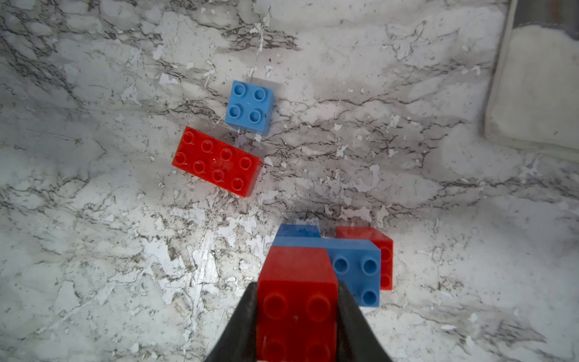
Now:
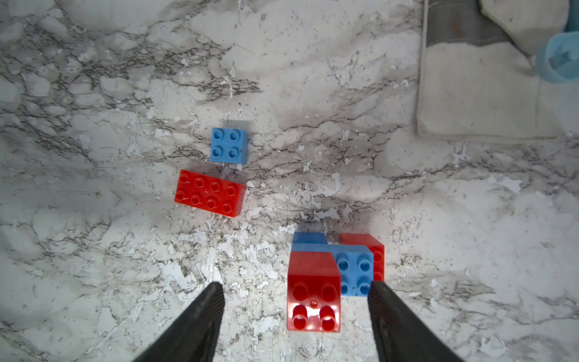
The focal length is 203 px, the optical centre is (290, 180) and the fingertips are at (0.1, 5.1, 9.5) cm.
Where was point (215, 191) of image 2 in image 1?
[225, 160]
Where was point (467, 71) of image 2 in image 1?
[558, 67]
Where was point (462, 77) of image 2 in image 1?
[551, 73]
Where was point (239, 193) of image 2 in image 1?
[255, 169]
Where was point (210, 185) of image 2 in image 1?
[220, 152]
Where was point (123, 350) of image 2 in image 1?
[82, 337]
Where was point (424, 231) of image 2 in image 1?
[472, 254]
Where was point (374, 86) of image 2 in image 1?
[439, 67]
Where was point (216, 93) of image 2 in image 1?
[243, 42]
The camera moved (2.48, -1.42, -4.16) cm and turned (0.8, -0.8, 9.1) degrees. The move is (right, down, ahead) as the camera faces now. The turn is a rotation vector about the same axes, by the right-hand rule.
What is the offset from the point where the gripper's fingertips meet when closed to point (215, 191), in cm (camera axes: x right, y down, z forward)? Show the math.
Match in image 1: (225, 160)
Lens distortion: small, but non-square pixels can throw off triangulation
Depth ≈ 19.7 cm
Right of the camera = (x − centre x) × depth / focal length = (215 − 290) × 19.7 / 203 = -7.3 cm
Down from the camera = (y − centre y) × depth / focal length = (191 − 180) × 19.7 / 203 = 1.1 cm
From the fingertips = (right, down, depth) − fingertips = (-7.3, 1.1, 19.7) − (0.1, 5.1, 9.5) = (-7.4, -4.0, 10.2) cm
Would the fingertips close on that exact spot? no
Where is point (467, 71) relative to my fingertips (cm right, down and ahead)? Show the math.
Match in image 1: (558, 67)
Lens distortion: small
With the camera's turn undone = (558, 67) rotated by (-0.8, 0.8, -9.1) degrees = (542, 27)
Shift in x = 542 − 467 = 75 px
Pixels from centre = 542 − 290 = 252 px
Depth = (focal length × move right − pixels from centre × move ahead) / shift = (203 × 2.48 − 252 × (-4.16)) / 75 = (503.44 − (-1048.32)) / 75 = 1551.76 / 75 = 20.7 cm
Right of the camera ≈ 18.0 cm
Down from the camera ≈ -10.3 cm
From the fingertips = (right, down, depth) − fingertips = (18.0, -10.3, 20.7) − (0.1, 5.1, 9.5) = (17.9, -15.4, 11.2) cm
Would the fingertips close on that exact spot? no
